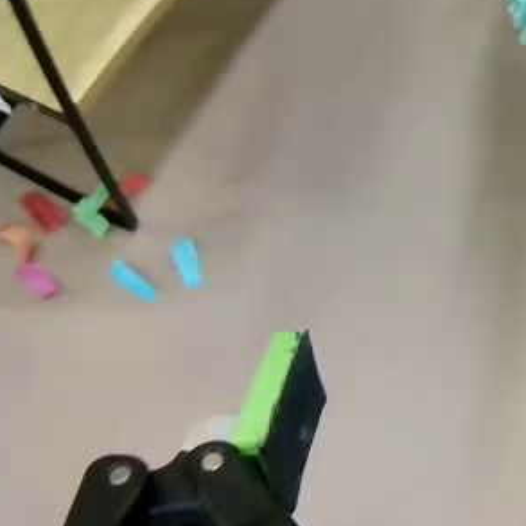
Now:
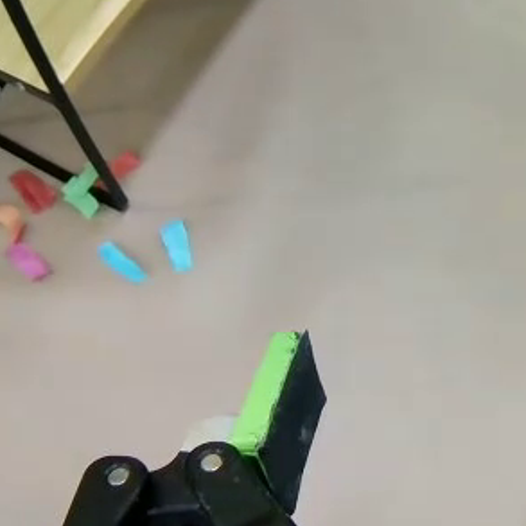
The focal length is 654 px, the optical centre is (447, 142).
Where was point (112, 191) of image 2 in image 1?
[122, 210]
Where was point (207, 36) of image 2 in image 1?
[212, 60]
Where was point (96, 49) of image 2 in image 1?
[108, 70]
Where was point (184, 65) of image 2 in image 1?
[189, 88]
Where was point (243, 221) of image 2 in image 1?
[251, 239]
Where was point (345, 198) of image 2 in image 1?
[351, 215]
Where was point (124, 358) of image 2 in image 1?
[135, 374]
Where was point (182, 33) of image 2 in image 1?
[187, 57]
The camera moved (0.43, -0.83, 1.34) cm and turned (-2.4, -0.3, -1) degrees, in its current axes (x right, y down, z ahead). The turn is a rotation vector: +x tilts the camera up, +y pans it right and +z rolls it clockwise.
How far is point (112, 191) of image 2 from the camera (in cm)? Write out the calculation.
Same point in image 1: (122, 210)
Lens distortion: too large to triangulate
Depth ≈ 46.8 cm
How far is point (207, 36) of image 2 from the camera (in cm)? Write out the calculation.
Same point in image 1: (212, 60)
Lens distortion: too large to triangulate
Depth ≈ 60.3 cm
